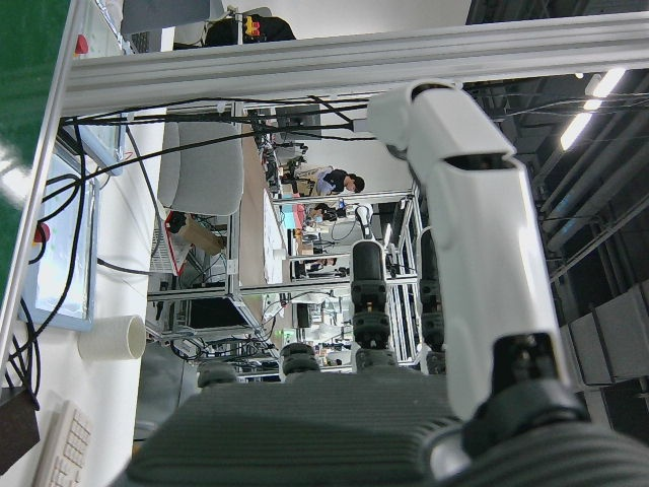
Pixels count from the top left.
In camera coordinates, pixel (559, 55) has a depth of 21.1 inches.
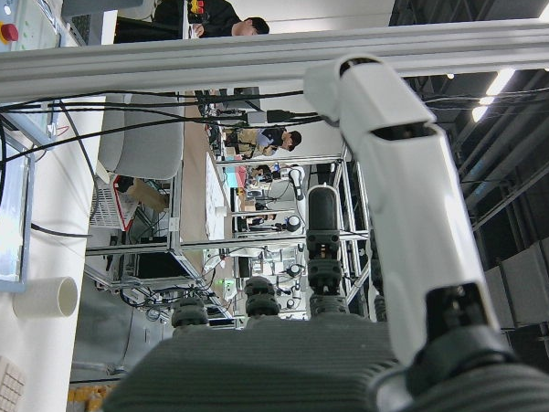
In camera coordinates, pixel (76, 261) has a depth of 45.6 inches.
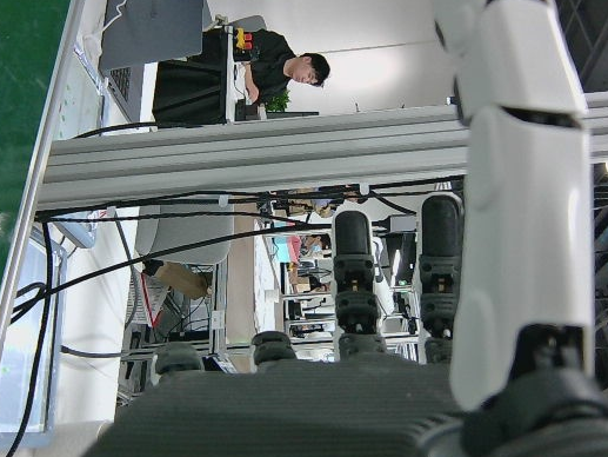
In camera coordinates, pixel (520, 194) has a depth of 4.0 inches.
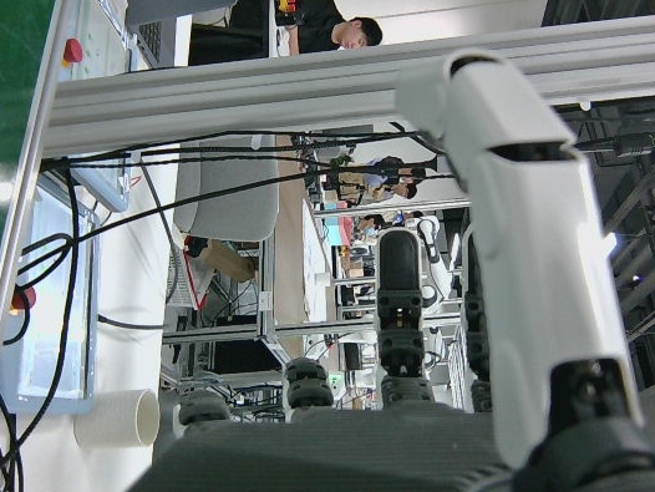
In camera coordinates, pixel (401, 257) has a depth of 10.1 inches.
